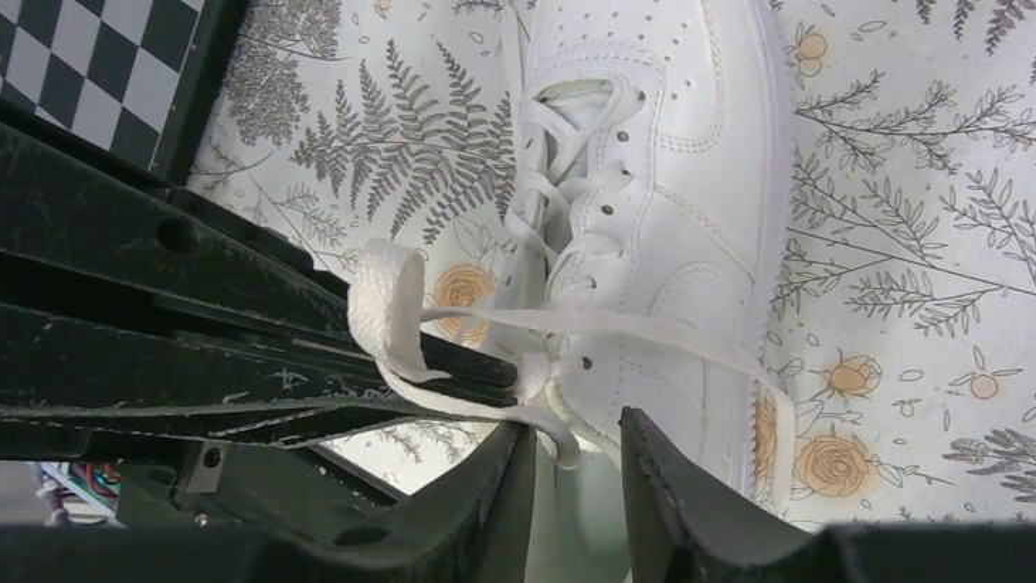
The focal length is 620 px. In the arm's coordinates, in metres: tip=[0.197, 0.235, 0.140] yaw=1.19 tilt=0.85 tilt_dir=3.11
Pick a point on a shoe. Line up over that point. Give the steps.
Shoe: pixel (625, 311)
Spot straight below the gripper: (615, 401)
Gap right in the picture ≈ -0.001 m
Gap up in the picture ≈ 0.026 m
Picture right, in the arm's axes = (cos(yaw), sin(yaw)) = (cos(1.19), sin(1.19)) = (0.372, 0.928)
Picture up, in the arm's axes = (-sin(yaw), cos(yaw)) = (-0.928, 0.372)
Move = gap right * picture right + gap up * picture up = -0.001 * (0.372, 0.928) + 0.026 * (-0.928, 0.372) = (-0.025, 0.009) m
New position = tip + move = (0.197, 0.235) + (-0.025, 0.009) = (0.172, 0.244) m
Distance to move = sqrt((-0.025)^2 + 0.009^2) = 0.027 m
Already lined up (within 0.02 m)? 0.027 >= 0.02, so no
